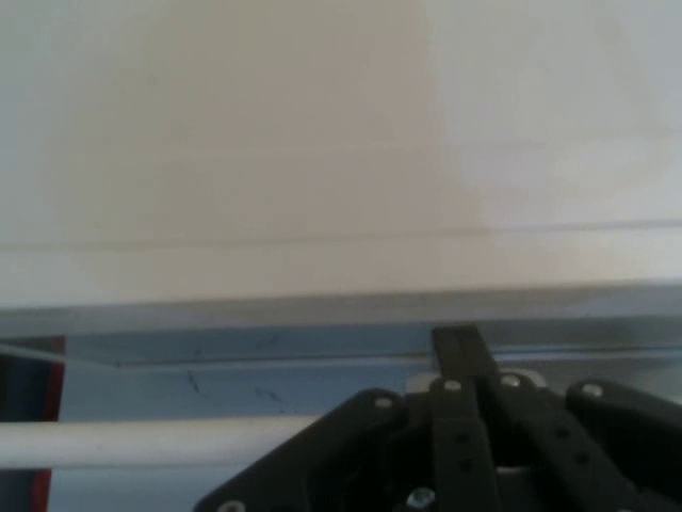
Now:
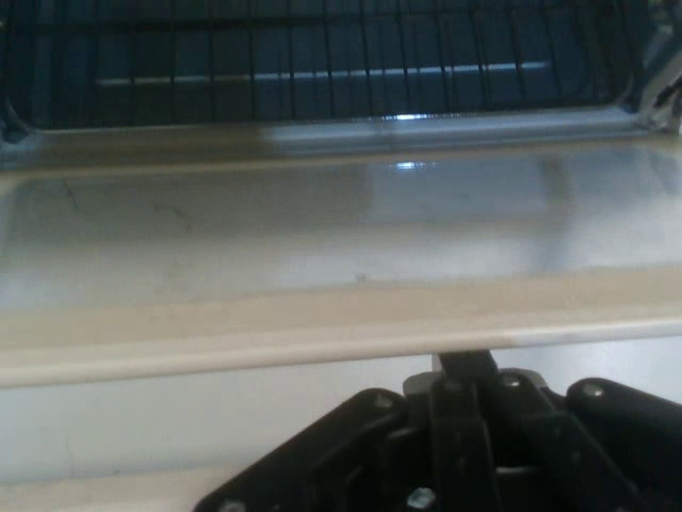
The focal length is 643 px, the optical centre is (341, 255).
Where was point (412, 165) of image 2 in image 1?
hidden
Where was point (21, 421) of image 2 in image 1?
out of view
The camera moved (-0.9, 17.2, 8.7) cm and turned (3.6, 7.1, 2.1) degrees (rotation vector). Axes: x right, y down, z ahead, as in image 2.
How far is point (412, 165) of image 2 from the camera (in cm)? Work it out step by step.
Match in image 1: hidden, so can't triangulate
Depth ~ 40.1 cm
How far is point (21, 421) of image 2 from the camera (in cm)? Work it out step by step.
Match in image 1: out of view, so can't triangulate
Depth ~ 34.2 cm
